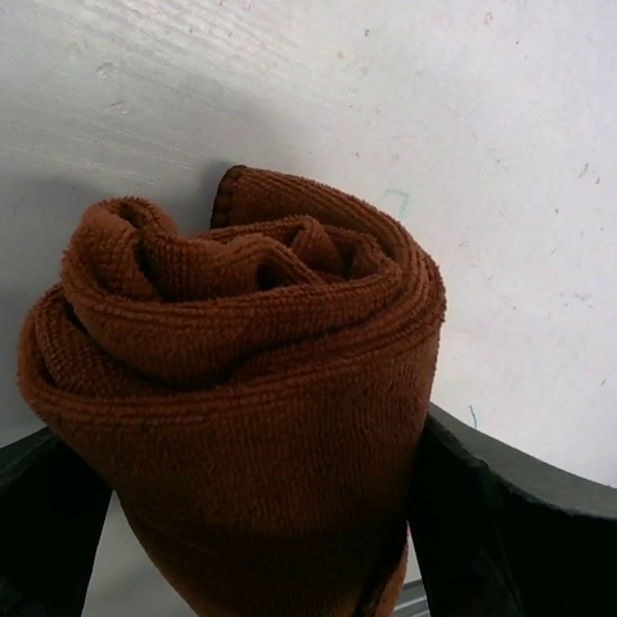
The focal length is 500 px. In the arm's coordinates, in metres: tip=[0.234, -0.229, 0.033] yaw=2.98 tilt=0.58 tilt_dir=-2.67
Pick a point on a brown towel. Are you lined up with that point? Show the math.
Brown towel: pixel (239, 372)
Spot straight below the gripper: (258, 395)
Offset right in the image ≈ -0.025 m
Offset up in the image ≈ 0.045 m
Image right, in the arm's axes = (cos(yaw), sin(yaw)) = (cos(2.98), sin(2.98)) = (-0.987, 0.161)
Image up, in the arm's axes = (-sin(yaw), cos(yaw)) = (-0.161, -0.987)
Move = offset right × image right + offset up × image up = -0.025 × (-0.987, 0.161) + 0.045 × (-0.161, -0.987) = (0.017, -0.048) m
New position = tip + move = (0.234, -0.229) + (0.017, -0.048) = (0.251, -0.277) m
Length of the move = √(0.017² + (-0.048)²) = 0.051 m
Lined up (within 0.02 m)? 0.051 ≥ 0.02, so no
